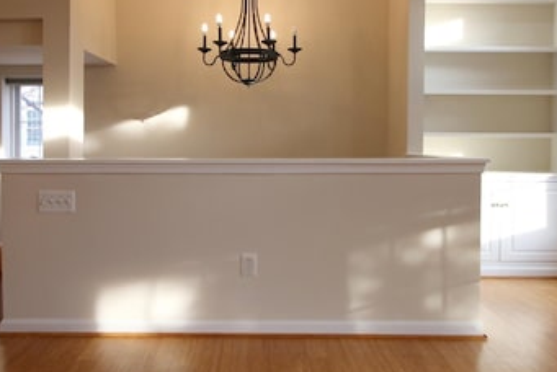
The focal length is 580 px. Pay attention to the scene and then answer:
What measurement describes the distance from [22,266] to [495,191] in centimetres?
365

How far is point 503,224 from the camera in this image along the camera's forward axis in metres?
4.92

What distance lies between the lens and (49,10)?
398 centimetres

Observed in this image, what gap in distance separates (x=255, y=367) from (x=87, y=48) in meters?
2.79

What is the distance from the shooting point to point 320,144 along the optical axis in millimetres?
5269

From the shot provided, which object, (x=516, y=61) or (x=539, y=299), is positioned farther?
(x=516, y=61)

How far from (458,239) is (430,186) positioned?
0.34 metres

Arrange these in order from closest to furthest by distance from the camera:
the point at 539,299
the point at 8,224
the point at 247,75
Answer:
1. the point at 8,224
2. the point at 539,299
3. the point at 247,75

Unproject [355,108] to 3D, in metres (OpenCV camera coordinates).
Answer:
(0.69, -0.70, 5.25)

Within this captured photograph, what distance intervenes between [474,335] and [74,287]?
228cm

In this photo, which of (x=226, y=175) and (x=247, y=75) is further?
(x=247, y=75)

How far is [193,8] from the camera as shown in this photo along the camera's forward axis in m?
5.15

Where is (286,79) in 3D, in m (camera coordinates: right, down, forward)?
(0.07, -0.97, 5.23)

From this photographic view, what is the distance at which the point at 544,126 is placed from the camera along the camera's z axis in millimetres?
5297

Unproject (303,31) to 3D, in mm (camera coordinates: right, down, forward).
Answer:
(217, -1391, 5197)

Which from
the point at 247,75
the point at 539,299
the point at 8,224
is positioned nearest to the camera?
the point at 8,224

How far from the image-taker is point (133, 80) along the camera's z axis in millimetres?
5186

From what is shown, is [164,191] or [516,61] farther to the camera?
[516,61]

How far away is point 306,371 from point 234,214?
935 mm

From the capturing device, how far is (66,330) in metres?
3.30

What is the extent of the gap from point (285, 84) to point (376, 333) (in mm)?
2639

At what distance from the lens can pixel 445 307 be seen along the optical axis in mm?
3357

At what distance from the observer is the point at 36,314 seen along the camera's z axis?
330 centimetres
